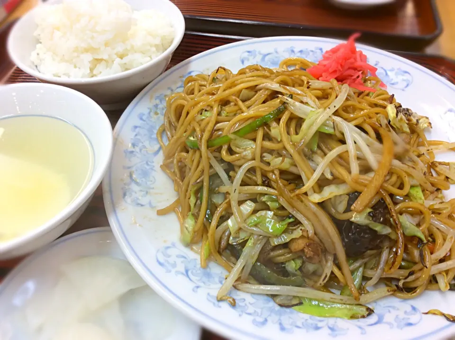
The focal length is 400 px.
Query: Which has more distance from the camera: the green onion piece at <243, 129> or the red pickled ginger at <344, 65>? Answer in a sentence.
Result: For the red pickled ginger at <344, 65> versus the green onion piece at <243, 129>, the deeper object is the red pickled ginger.
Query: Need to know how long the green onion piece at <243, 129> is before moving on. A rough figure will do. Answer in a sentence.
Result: A ruler laid along the green onion piece at <243, 129> would read about 6 cm.
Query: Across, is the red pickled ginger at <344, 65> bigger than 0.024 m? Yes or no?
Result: yes
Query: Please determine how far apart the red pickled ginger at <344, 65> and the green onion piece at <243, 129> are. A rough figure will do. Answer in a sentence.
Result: A straight line from the red pickled ginger at <344, 65> to the green onion piece at <243, 129> would be 11 cm long.
